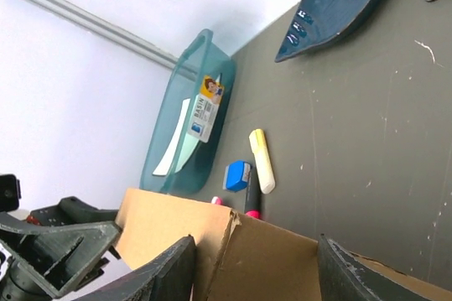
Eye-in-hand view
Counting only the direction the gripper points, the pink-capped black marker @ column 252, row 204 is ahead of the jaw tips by 206 millimetres.
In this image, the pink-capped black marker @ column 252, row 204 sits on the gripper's left.
